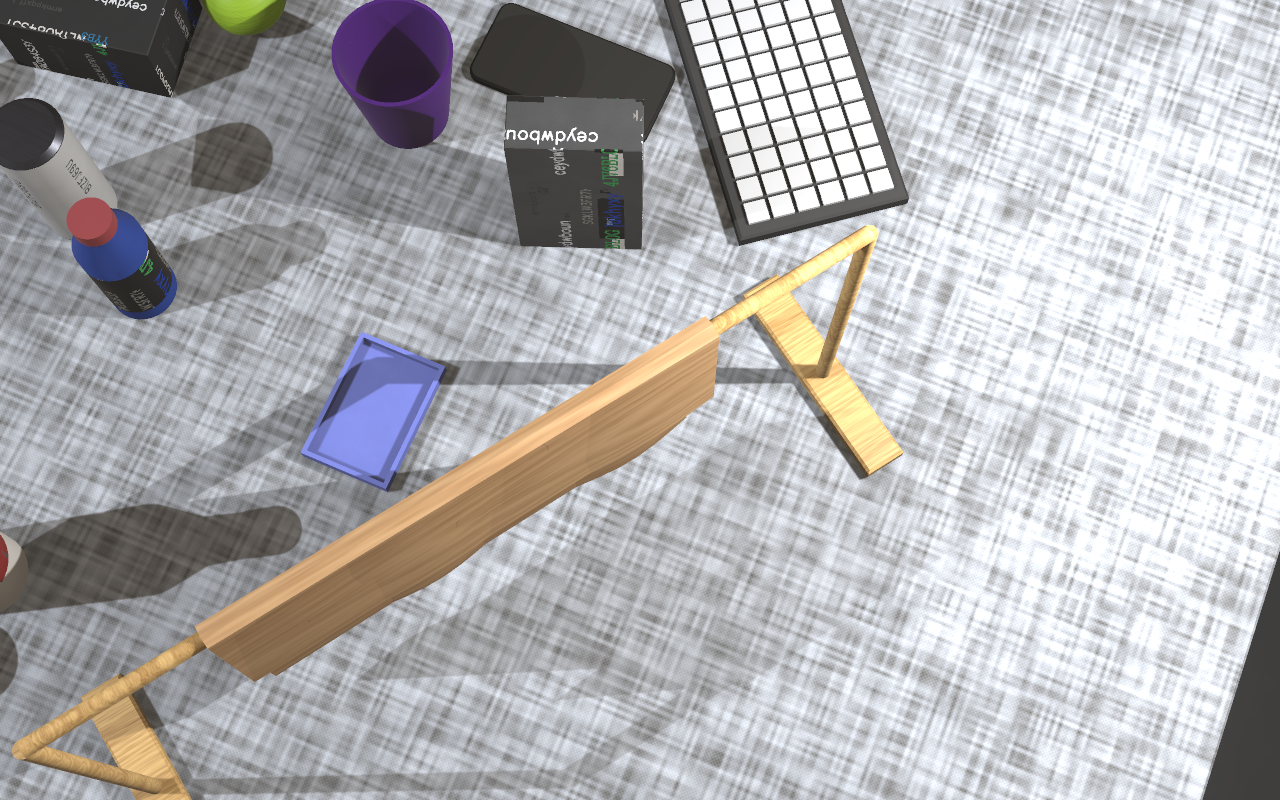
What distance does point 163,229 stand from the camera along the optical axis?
1.278 metres

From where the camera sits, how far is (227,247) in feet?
4.181

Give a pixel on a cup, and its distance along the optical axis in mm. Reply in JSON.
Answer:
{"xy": [397, 69], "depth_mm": 1298}

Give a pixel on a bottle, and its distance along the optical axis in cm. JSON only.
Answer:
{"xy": [120, 259], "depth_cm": 116.5}

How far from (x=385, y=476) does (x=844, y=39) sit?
477 mm

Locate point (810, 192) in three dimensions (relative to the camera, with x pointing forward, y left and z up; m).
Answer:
(1.270, -0.125, 0.153)

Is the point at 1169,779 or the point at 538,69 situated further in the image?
the point at 538,69

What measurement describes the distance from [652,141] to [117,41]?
0.396 meters

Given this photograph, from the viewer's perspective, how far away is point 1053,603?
3.935 ft

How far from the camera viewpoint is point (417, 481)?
122.3 centimetres

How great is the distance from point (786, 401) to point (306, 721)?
0.403 metres

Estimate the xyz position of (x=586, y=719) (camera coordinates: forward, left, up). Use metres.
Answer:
(1.176, 0.036, -0.218)

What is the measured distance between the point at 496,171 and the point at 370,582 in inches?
16.48

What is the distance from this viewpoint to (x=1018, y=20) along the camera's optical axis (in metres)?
1.330

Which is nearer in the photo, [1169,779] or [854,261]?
[854,261]

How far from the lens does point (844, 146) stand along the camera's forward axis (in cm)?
128.0

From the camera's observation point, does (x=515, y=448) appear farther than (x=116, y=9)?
No

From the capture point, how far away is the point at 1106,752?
3.839 ft

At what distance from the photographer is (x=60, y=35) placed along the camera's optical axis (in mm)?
1248
